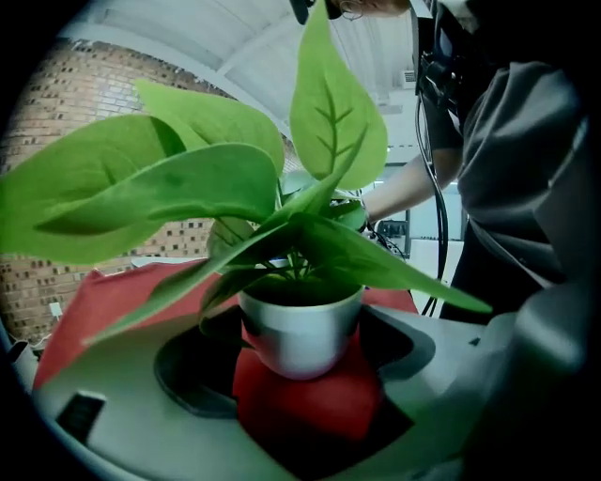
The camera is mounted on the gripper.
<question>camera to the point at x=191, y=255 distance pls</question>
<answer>132 cm</answer>
